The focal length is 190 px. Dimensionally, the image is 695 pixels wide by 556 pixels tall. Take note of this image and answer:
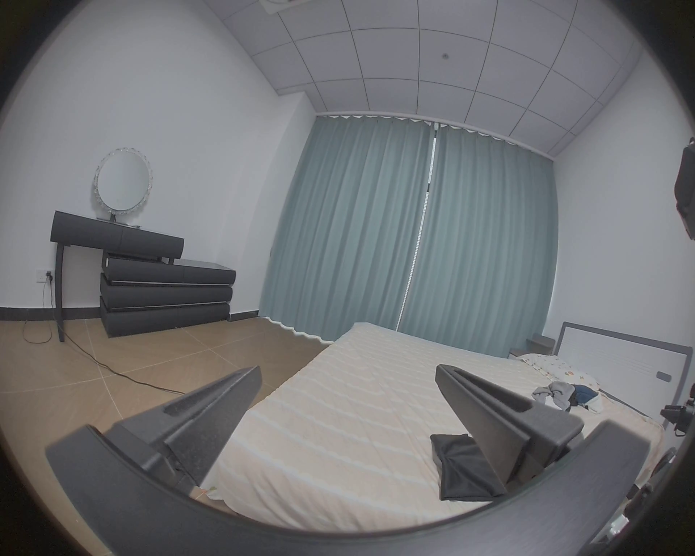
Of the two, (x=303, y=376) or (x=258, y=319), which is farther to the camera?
(x=258, y=319)

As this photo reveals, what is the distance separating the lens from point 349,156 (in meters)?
2.044

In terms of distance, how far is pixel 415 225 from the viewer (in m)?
1.826

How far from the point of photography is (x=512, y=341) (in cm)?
153.4

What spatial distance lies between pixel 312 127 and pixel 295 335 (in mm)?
2775

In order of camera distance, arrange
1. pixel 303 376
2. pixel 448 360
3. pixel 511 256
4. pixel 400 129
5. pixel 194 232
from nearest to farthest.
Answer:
1. pixel 303 376
2. pixel 448 360
3. pixel 194 232
4. pixel 511 256
5. pixel 400 129

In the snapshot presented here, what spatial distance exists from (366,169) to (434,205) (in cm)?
87.5

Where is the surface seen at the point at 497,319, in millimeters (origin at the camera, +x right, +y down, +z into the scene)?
(1555, 421, 1584)

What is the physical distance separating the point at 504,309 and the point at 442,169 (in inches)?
64.39

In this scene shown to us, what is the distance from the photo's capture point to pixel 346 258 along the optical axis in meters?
1.988

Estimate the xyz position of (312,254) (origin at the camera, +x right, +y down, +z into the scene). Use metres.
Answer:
(-0.374, -0.264, 2.085)

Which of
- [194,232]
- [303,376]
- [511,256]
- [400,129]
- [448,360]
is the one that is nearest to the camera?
[303,376]

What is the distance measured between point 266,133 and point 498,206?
9.094 ft

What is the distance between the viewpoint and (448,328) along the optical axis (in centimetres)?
169.9

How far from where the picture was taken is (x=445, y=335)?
1702 mm

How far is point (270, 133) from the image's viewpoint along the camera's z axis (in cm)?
178.8

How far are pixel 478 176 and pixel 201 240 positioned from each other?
9.715ft

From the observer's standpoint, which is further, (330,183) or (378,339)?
(330,183)

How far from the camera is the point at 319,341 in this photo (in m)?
2.037

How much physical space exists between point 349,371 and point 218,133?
7.117 ft

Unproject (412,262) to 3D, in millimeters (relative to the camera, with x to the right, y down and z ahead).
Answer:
(664, -159, 1823)

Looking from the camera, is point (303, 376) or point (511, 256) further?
point (511, 256)

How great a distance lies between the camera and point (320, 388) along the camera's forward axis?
1.752 feet
